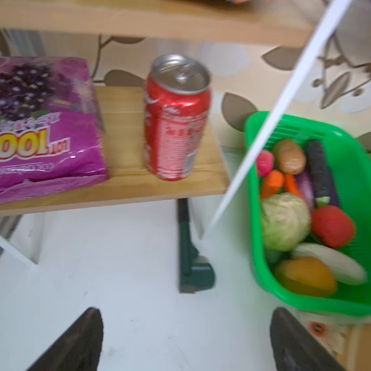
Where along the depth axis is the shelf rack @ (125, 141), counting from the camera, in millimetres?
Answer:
The depth is 297 millimetres.
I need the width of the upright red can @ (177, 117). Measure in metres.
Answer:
Just about 0.058 metres.
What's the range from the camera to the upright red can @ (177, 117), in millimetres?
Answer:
Maybe 191 millimetres.
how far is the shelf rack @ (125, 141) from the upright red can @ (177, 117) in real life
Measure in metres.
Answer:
0.130 metres or so.
